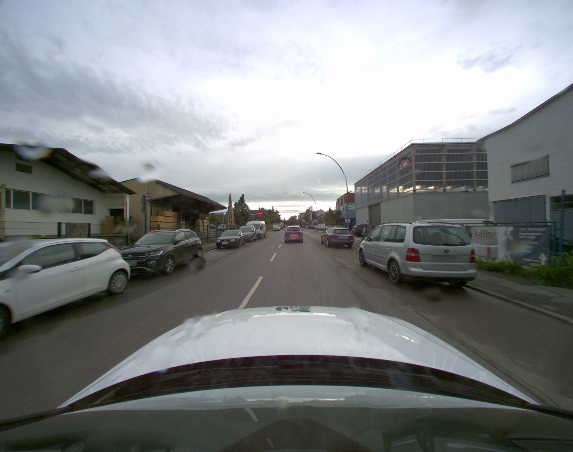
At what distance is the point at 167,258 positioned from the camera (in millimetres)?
7433

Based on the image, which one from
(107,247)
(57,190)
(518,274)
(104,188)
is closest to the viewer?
(107,247)

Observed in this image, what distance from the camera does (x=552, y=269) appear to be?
17.2ft

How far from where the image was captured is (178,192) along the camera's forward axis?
24476mm

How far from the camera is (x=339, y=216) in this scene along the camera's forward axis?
221 feet

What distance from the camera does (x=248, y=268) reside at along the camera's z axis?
26.3 ft

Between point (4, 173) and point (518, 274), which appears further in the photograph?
point (4, 173)

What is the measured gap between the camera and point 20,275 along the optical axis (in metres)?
3.48

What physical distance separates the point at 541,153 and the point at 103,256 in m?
25.5

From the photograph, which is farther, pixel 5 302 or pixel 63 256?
pixel 63 256

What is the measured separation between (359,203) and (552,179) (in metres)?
40.6

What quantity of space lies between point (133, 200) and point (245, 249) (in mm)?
17926

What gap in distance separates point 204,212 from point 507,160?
134 feet

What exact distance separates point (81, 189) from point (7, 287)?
20.0 metres

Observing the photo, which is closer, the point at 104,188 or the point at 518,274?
the point at 518,274

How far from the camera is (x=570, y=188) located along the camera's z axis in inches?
550

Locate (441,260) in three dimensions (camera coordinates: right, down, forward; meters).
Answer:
(3.40, 0.79, 4.83)

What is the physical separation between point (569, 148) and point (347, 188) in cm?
1593

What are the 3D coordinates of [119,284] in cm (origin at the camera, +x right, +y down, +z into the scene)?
(-431, 148, 540)

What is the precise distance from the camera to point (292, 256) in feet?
34.6

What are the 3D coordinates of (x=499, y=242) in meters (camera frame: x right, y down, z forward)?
(6.61, 0.55, 6.78)

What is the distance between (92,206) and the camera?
19.0m

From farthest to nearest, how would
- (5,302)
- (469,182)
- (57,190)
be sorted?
(469,182), (57,190), (5,302)
